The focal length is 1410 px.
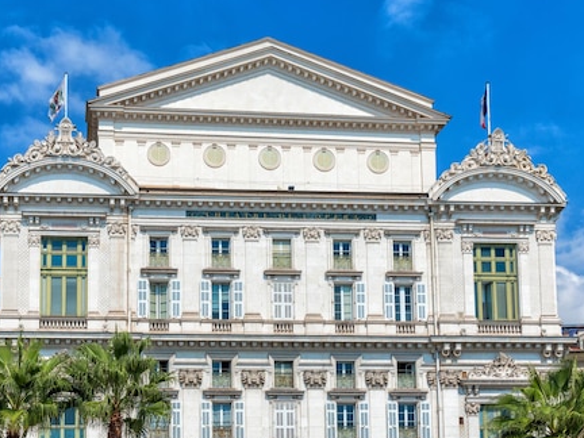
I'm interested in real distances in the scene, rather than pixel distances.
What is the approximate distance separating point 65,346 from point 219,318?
882 centimetres

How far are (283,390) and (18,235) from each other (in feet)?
56.1

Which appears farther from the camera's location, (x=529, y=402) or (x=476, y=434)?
(x=476, y=434)

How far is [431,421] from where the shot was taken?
79.8 meters

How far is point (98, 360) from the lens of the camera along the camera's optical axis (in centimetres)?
6249

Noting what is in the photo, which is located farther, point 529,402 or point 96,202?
point 96,202

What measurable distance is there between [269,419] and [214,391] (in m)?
3.51

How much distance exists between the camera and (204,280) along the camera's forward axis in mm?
79729

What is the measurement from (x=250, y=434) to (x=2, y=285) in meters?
16.0

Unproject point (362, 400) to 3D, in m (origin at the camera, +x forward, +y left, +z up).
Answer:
(79.40, -3.99, -10.22)

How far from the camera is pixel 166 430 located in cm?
7735

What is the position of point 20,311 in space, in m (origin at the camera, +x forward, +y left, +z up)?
(77.39, 14.92, -5.10)

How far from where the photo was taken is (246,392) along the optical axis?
258 ft

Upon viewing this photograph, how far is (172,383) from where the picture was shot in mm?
77840

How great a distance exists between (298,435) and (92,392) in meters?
19.2

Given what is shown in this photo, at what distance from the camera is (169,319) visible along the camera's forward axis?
78831 millimetres

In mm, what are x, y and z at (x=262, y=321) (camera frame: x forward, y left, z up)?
(79771, 1642, -5769)

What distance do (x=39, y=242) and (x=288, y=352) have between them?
1524 cm

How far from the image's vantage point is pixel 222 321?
7934 centimetres

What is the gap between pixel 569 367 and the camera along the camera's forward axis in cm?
6755
